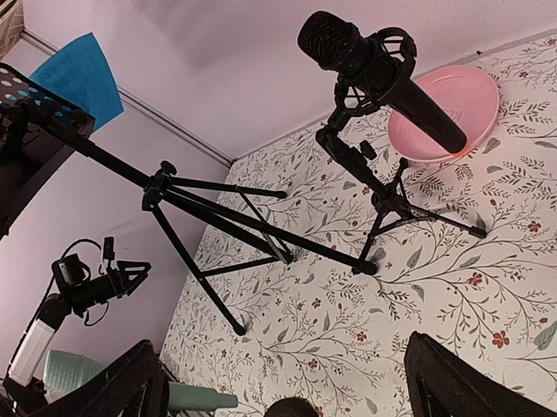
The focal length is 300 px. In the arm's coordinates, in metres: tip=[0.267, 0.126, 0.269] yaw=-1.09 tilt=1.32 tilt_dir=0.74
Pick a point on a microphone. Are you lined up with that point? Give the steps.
Microphone: at (333, 43)
Where the gripper would land if it went straight down: (470, 378)
Gap right in the image ~ 0.063 m (as if seen from straight overhead; perspective puts the point's pixel left of the landing spot)
Gap up in the image ~ 0.213 m
Image right, in the arm's axes = (cos(yaw), sin(yaw)) = (cos(-1.09), sin(-1.09)) = (0.462, -0.887)
Image up, in the arm's axes = (-sin(yaw), cos(yaw)) = (0.887, 0.462)
Move = gap right * image right + gap up * image up = 0.063 * (0.462, -0.887) + 0.213 * (0.887, 0.462) = (0.218, 0.043) m
Goal = tip + move = (0.267, 0.126) + (0.218, 0.043) = (0.485, 0.169) m
Distance to move = sqrt(0.218**2 + 0.043**2) = 0.222 m
Lined up (within 0.02 m)? 0.222 >= 0.02, so no
